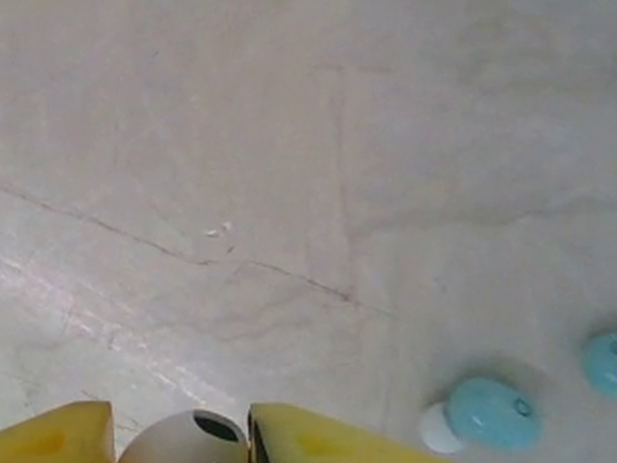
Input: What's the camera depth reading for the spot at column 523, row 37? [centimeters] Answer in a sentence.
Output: The range from the camera to the spot at column 523, row 37 is 18.4 cm.
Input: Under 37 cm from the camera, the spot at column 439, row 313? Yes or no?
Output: yes
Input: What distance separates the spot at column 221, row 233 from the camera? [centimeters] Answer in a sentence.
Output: The spot at column 221, row 233 has a depth from the camera of 19.8 cm.
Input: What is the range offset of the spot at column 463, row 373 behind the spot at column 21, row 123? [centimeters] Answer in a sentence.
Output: Taking the spot at column 21, row 123 as the reference, the spot at column 463, row 373 is farther away by 3.2 cm.
